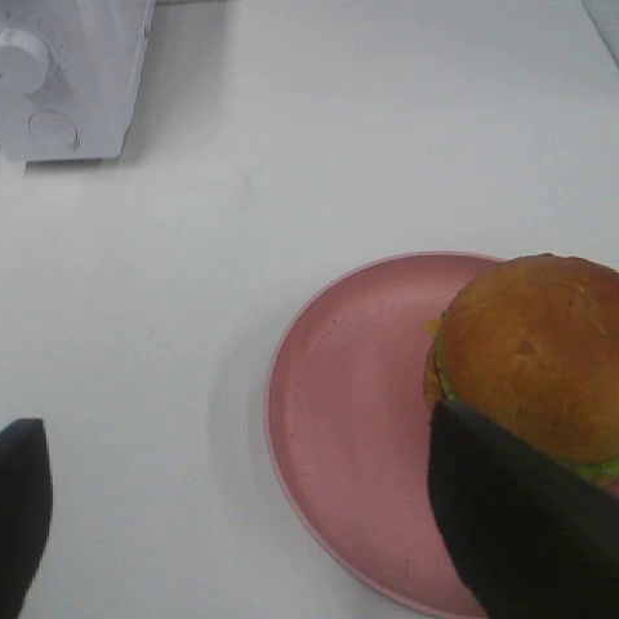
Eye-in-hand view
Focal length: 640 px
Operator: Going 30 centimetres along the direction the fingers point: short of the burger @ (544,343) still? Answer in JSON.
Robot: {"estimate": false}
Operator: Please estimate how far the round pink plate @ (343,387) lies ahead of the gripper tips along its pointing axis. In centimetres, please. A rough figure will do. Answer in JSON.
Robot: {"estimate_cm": 23}
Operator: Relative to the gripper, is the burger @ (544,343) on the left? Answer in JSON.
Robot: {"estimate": false}
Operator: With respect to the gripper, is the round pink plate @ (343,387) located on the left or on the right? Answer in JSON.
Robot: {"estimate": "right"}
